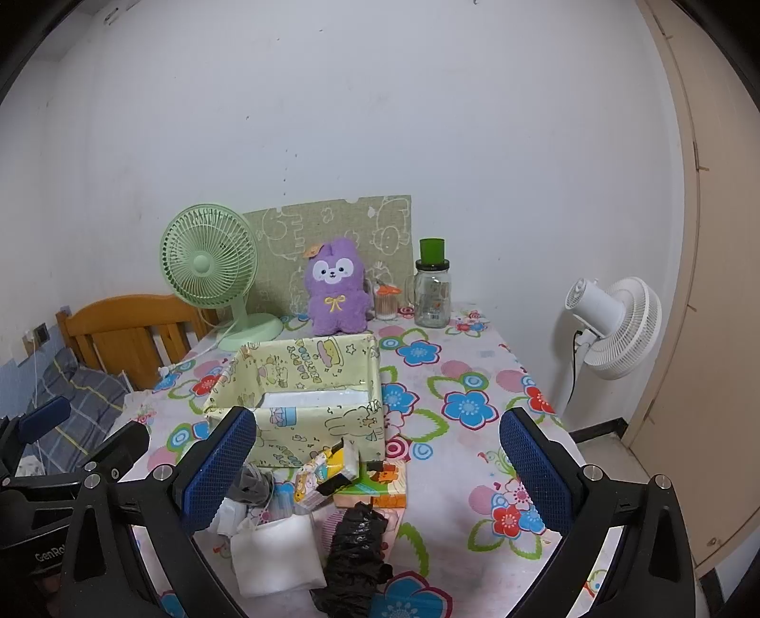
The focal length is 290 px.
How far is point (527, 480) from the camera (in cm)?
8.0
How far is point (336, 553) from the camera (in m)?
0.19
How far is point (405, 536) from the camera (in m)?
0.23
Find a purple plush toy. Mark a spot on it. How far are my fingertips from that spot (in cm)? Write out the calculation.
Where the fingertips would meet: pixel (379, 406), depth ≈ 12.9 cm
Purple plush toy: pixel (333, 280), depth ≈ 62.0 cm
Ahead = object depth - fingertip depth = 62.0 - 12.9 = 49.1 cm
Right of the fingertips ≈ -9.5 cm
Down from the fingertips ≈ -13.5 cm
Total distance = sqrt(ahead^2 + right^2 + down^2) = sqrt(49.1^2 + (-9.5)^2 + (-13.5)^2) = 51.8 cm
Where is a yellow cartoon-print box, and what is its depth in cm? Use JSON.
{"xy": [262, 372], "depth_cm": 41.7}
